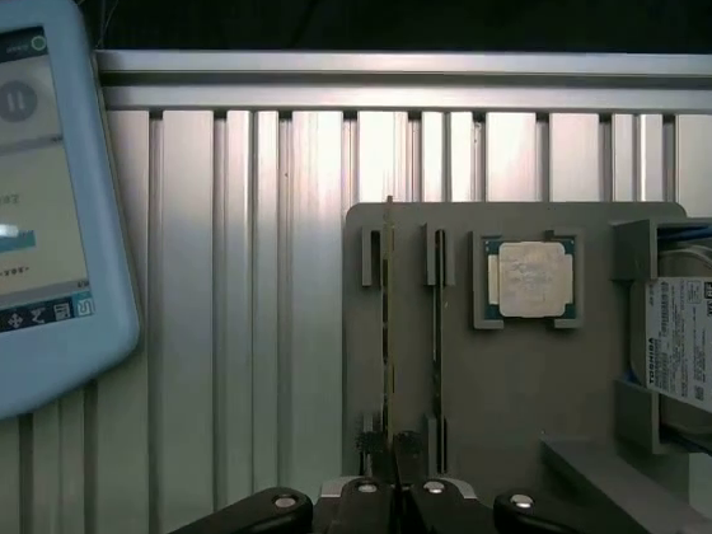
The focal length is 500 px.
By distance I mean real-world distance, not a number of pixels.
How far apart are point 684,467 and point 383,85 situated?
0.298 meters

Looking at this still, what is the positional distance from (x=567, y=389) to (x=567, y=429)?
0.94 inches

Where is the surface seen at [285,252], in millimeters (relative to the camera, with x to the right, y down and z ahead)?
(-43, -9, 311)

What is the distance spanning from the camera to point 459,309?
29.8 cm

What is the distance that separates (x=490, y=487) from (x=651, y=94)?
26.3 centimetres

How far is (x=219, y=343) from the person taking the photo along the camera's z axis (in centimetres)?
30.6

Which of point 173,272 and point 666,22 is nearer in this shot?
point 173,272

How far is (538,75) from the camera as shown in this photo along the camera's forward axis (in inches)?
12.29

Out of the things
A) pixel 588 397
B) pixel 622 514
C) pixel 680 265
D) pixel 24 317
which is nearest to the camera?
pixel 622 514

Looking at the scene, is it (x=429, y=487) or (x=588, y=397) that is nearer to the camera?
(x=429, y=487)

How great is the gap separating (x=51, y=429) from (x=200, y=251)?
14.3 cm

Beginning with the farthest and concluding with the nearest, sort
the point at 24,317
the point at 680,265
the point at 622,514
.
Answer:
the point at 24,317 > the point at 680,265 > the point at 622,514

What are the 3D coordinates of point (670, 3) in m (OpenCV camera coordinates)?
(0.731, -0.613, 1.155)

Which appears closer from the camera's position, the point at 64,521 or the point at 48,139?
the point at 48,139

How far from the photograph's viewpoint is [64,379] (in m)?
0.269

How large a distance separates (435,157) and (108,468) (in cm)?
27.7

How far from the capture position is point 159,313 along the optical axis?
305mm

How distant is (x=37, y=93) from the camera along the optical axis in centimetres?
27.9

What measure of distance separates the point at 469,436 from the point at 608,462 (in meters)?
0.075

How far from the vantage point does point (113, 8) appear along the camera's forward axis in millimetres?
1165

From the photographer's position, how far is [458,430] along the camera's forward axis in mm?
296

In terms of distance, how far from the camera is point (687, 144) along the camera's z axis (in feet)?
1.015

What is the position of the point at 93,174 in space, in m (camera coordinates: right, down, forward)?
(-0.144, -0.051, 0.276)
